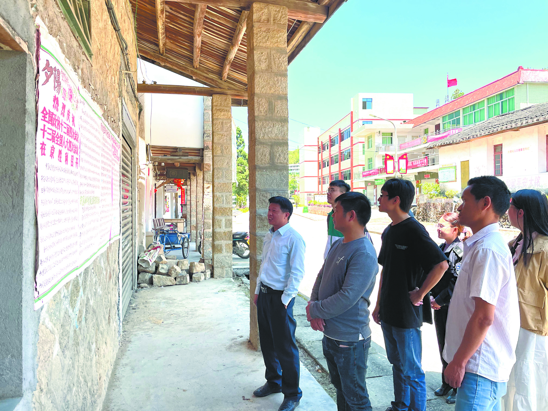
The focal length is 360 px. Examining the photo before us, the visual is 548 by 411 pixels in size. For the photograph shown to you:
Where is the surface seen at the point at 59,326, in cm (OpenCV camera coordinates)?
(-99, 56, 168)

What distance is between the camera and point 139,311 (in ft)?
17.5

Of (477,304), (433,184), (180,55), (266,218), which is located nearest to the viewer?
(477,304)

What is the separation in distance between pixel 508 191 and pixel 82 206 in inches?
92.4

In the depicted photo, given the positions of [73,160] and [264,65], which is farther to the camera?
[264,65]

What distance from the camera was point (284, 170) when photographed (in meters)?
3.98

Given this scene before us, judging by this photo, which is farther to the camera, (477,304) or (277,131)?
(277,131)

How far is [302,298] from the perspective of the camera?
20.4ft

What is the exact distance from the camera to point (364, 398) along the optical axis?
6.86 feet

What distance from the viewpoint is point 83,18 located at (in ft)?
7.48

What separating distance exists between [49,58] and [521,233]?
273 cm

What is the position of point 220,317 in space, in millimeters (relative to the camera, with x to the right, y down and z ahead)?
(-744, 1567, 5070)

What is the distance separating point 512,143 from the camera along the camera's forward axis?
17.8 m

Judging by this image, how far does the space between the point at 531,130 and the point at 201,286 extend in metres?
17.2

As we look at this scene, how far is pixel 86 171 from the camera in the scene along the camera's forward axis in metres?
2.26

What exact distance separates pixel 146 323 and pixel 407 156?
3540 centimetres

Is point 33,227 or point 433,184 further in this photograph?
point 433,184

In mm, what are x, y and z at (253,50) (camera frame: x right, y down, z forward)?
(-218, -1683, 3939)

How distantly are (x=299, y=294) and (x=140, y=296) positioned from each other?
2.77 m

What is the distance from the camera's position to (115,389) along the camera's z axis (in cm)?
306

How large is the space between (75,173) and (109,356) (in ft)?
6.49

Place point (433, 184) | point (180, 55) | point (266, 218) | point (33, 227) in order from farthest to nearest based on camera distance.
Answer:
point (433, 184) > point (180, 55) > point (266, 218) > point (33, 227)

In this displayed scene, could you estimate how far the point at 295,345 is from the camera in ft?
9.19
